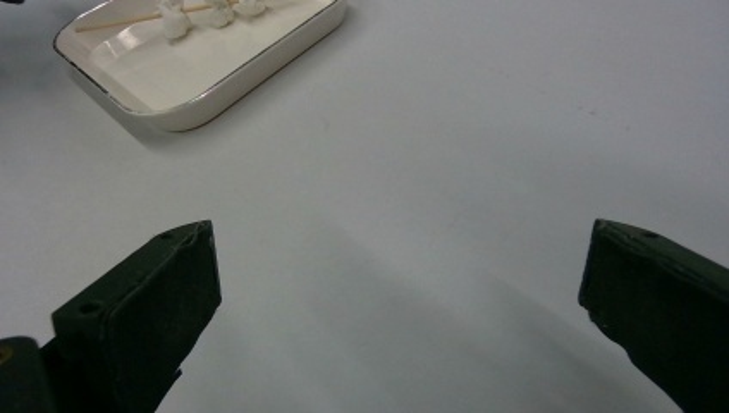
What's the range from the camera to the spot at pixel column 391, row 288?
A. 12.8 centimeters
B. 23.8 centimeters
A
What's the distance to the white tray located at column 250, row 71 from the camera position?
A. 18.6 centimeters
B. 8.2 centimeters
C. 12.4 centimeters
A
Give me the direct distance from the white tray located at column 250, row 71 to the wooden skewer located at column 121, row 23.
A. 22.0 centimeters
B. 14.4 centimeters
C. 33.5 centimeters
B
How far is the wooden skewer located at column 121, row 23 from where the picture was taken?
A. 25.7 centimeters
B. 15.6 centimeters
A
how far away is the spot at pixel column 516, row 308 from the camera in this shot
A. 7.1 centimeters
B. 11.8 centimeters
B
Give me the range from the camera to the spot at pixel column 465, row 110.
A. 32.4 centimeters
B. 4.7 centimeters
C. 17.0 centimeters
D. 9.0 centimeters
C
